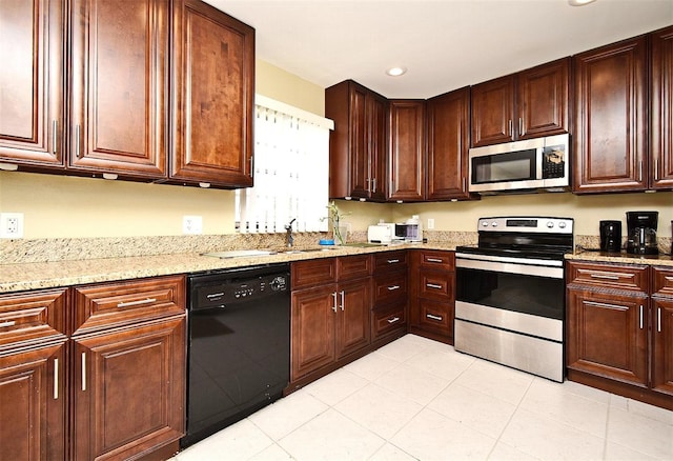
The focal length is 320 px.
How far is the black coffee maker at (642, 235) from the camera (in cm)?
234.0
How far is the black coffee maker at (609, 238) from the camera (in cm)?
251.4
